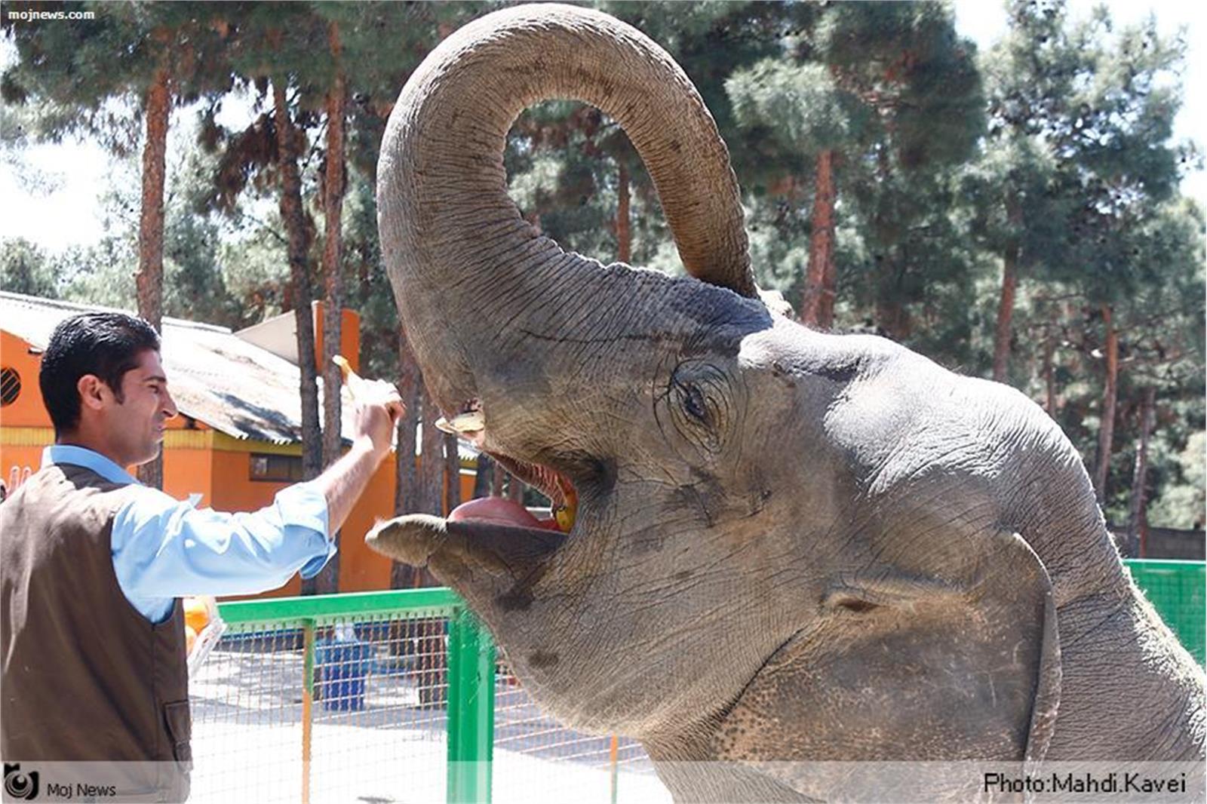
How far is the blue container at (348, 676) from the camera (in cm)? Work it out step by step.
Opposite edges: (345, 643), (345, 712)
Actual size ≈ 24.7 cm
Apparent size = 712 − 643 = 69 px
Focal length ≈ 1400 px
Depth = focal length × actual size / apparent size = 1400 × 24.7 / 69 = 501.2 cm
